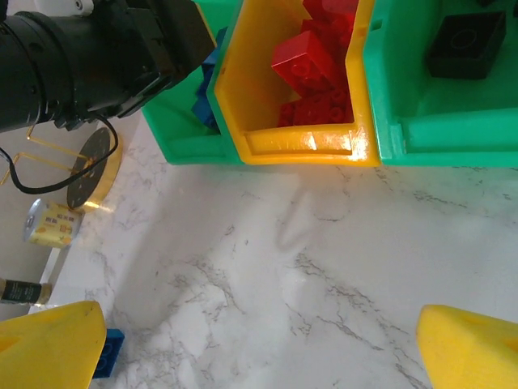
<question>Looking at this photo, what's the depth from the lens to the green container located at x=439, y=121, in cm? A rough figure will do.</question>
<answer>roughly 16 centimeters</answer>
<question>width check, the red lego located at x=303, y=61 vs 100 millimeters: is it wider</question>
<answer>no</answer>
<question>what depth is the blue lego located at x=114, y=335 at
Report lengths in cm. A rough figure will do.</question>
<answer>roughly 35 centimeters</answer>
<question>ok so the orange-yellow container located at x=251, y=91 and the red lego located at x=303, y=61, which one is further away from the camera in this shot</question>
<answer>the orange-yellow container</answer>
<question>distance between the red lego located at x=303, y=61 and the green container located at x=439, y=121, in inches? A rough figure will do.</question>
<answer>roughly 4 inches</answer>
